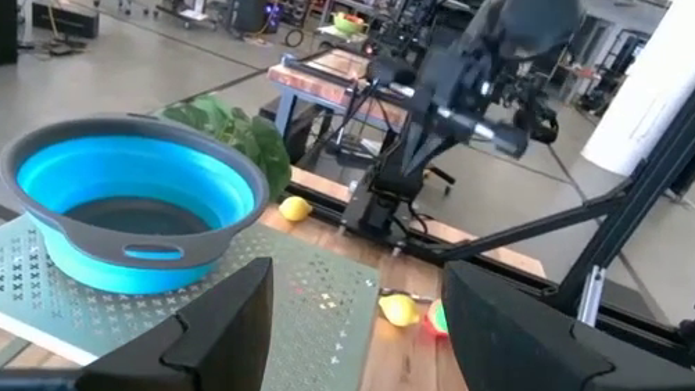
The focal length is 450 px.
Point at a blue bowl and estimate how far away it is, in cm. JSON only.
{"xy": [139, 193], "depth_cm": 43.5}
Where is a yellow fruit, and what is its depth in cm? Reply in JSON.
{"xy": [296, 207], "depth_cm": 78.9}
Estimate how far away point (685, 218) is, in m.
4.20
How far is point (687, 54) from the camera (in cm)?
353.1
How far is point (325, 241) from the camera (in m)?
0.78
